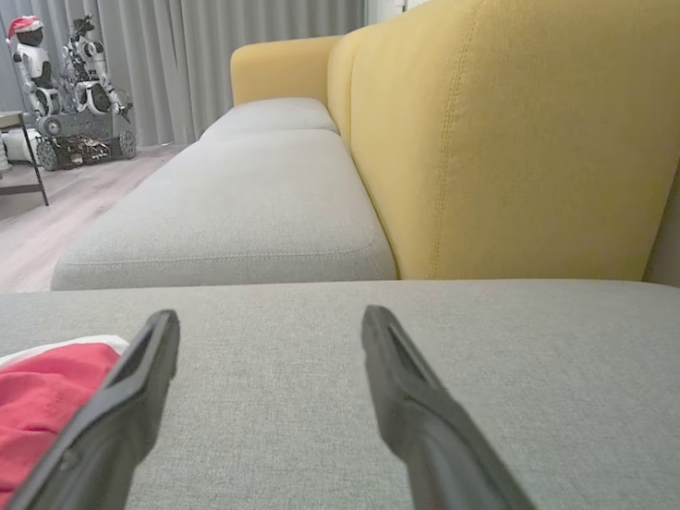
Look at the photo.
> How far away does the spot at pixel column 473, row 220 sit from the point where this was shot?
The photo places the spot at pixel column 473, row 220 at a depth of 24.4 inches.
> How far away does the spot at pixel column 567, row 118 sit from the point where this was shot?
The photo places the spot at pixel column 567, row 118 at a depth of 22.5 inches.
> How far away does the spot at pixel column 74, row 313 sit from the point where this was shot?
The photo places the spot at pixel column 74, row 313 at a depth of 17.1 inches.
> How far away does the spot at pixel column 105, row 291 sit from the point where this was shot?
The photo places the spot at pixel column 105, row 291 at a depth of 19.4 inches.
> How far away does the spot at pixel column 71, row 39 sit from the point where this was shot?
The photo places the spot at pixel column 71, row 39 at a depth of 120.8 inches.
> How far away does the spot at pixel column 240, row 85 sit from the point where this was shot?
The photo places the spot at pixel column 240, row 85 at a depth of 113.4 inches.
